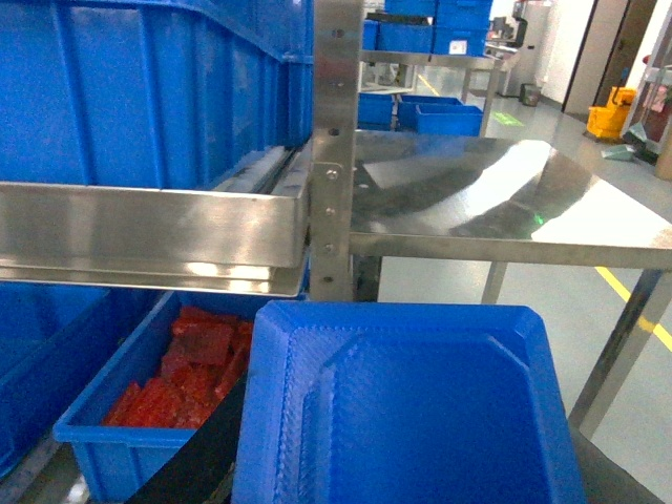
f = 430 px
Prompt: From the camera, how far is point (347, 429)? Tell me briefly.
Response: Point (347, 429) lies at roughly 2.5 inches from the camera.

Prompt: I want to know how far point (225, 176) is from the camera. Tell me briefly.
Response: The distance between the lens and point (225, 176) is 19.6 inches.

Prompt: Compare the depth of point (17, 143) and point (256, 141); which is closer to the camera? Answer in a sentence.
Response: Of point (17, 143) and point (256, 141), nearest the camera position is point (17, 143).

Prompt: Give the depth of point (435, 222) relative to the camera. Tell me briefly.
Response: The z-distance from the camera to point (435, 222) is 26.7 inches.

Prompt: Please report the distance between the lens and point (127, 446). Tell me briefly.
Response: Point (127, 446) is at a depth of 24.7 inches.

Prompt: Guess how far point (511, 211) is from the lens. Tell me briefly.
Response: The scene depth at point (511, 211) is 28.8 inches.

